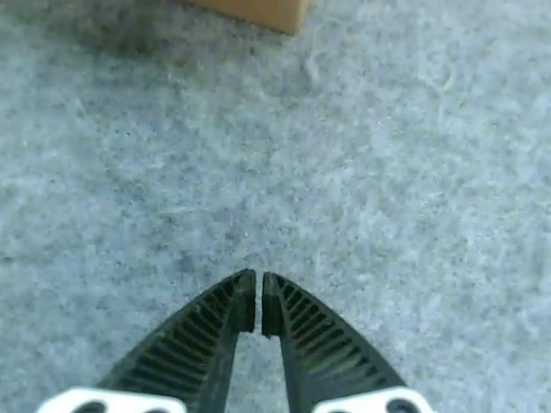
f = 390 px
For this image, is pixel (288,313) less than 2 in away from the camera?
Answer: No
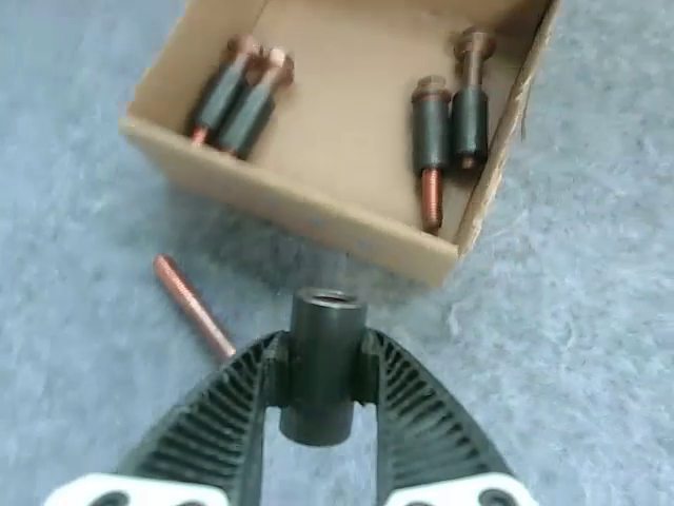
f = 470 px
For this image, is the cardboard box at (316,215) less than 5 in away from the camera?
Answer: No
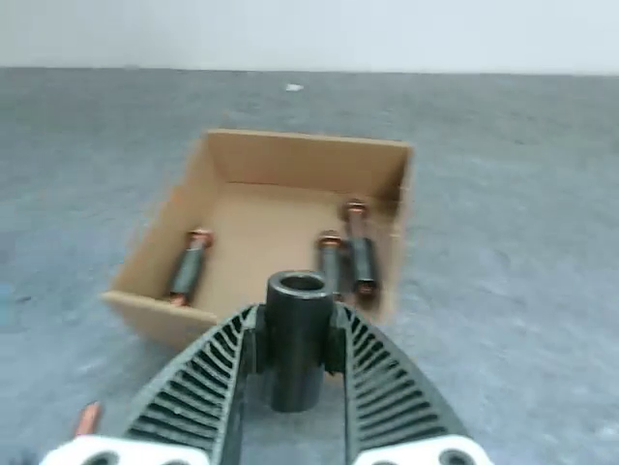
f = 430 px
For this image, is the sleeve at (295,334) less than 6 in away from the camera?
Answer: Yes
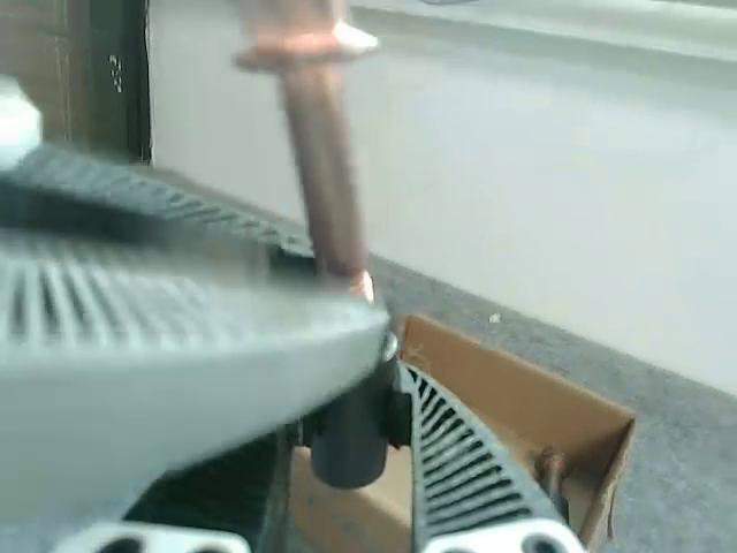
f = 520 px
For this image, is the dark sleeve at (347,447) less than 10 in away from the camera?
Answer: Yes
